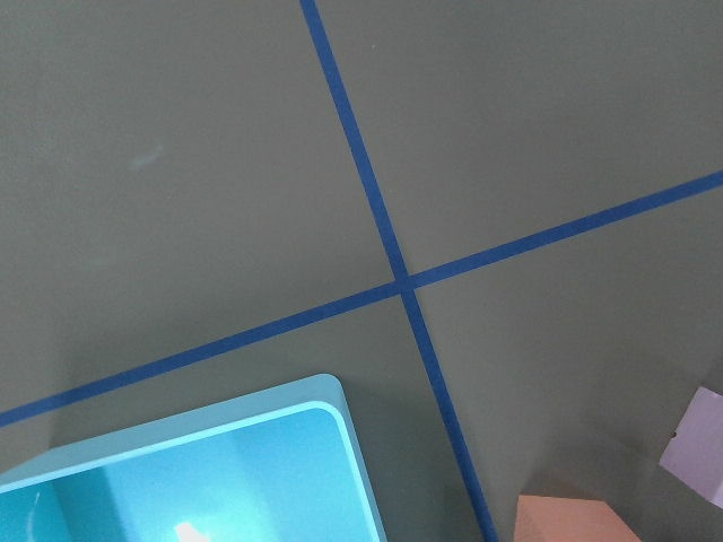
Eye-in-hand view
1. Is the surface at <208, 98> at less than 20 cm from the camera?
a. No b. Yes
a
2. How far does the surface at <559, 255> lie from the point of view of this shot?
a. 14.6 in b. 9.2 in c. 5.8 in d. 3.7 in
a
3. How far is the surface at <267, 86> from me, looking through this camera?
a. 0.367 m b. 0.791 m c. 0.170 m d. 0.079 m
a
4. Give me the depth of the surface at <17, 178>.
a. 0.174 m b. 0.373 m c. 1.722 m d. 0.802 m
b
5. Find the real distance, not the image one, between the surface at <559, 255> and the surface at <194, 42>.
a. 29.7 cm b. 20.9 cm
a
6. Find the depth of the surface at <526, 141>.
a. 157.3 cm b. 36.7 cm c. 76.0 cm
b
